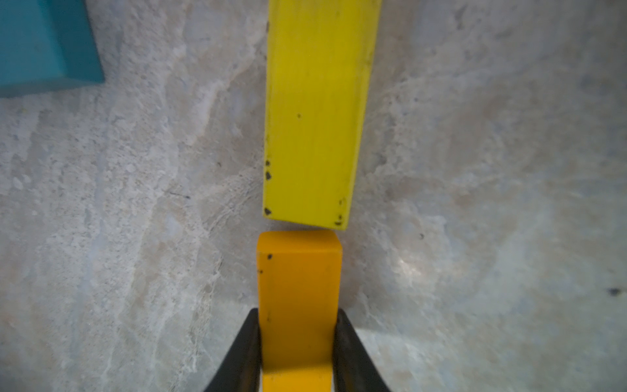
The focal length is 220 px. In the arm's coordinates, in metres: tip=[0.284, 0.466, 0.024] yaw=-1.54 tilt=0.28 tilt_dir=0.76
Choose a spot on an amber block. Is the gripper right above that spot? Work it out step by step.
Amber block: pixel (297, 271)
Where the gripper would land: (301, 321)
Gap right in the image ≈ 0.002 m
Gap up in the image ≈ 0.031 m
Image right, in the arm's axes = (cos(yaw), sin(yaw)) = (cos(-1.54), sin(-1.54)) = (0.031, -1.000)
Image up, in the arm's axes = (-sin(yaw), cos(yaw)) = (1.000, 0.031)
Move = gap right * image right + gap up * image up = 0.002 * (0.031, -1.000) + 0.031 * (1.000, 0.031) = (0.031, -0.001) m
Goal = tip + move = (0.284, 0.466) + (0.031, -0.001) = (0.315, 0.465) m
Length of the move = sqrt(0.031^2 + (-0.001)^2) = 0.031 m
Lined up (within 0.02 m)? 0.031 >= 0.02, so no
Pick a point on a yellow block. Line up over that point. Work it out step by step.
Yellow block: pixel (315, 118)
Where the gripper would land: (301, 321)
Gap right in the image ≈ 0.005 m
Gap up in the image ≈ 0.077 m
Image right, in the arm's axes = (cos(yaw), sin(yaw)) = (cos(-1.54), sin(-1.54)) = (0.031, -1.000)
Image up, in the arm's axes = (-sin(yaw), cos(yaw)) = (1.000, 0.031)
Move = gap right * image right + gap up * image up = 0.005 * (0.031, -1.000) + 0.077 * (1.000, 0.031) = (0.077, -0.003) m
Goal = tip + move = (0.284, 0.466) + (0.077, -0.003) = (0.361, 0.463) m
Length of the move = sqrt(0.077^2 + (-0.003)^2) = 0.077 m
Lined up to begin with (within 0.02 m)? 0.077 >= 0.02, so no
